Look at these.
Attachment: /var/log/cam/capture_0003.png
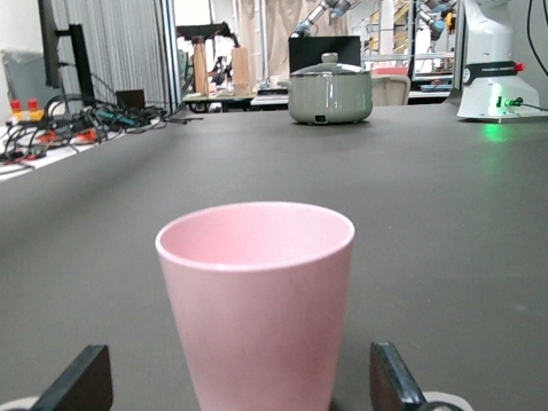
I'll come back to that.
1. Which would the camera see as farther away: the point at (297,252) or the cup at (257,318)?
The point at (297,252)
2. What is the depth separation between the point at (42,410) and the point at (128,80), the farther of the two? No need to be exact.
Approximately 284 cm
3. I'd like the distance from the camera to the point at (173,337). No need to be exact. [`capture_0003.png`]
Approximately 25 cm
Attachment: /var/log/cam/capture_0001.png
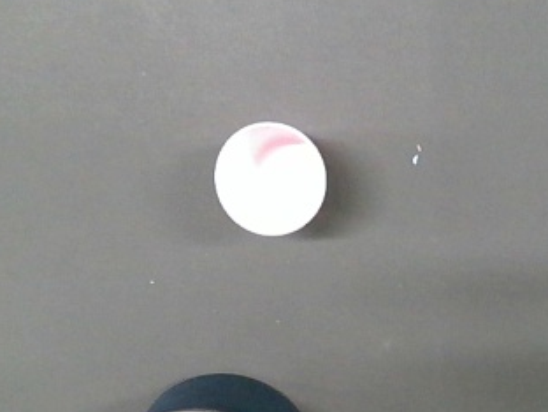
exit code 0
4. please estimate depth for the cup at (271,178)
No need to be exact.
Approximately 48 cm
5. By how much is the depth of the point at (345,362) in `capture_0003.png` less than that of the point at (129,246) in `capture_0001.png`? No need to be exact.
36 cm
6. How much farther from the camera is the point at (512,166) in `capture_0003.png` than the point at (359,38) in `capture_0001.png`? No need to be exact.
11 cm
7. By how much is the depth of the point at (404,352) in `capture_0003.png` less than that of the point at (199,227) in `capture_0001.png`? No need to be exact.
34 cm
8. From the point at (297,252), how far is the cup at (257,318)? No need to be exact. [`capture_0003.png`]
Approximately 6 cm
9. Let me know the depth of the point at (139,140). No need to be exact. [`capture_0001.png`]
Approximately 56 cm
